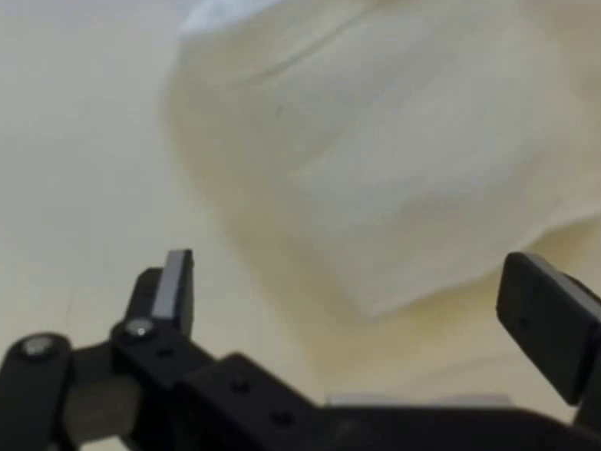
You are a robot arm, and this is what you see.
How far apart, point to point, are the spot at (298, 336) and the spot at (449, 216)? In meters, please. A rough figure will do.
approx. 0.10 m
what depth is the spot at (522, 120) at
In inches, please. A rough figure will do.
approx. 10 in
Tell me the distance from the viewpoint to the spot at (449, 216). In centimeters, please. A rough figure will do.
approx. 28 cm
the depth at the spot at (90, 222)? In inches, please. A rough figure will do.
approx. 9 in
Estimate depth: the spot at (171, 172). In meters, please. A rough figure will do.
approx. 0.24 m
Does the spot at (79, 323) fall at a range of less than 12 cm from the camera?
no
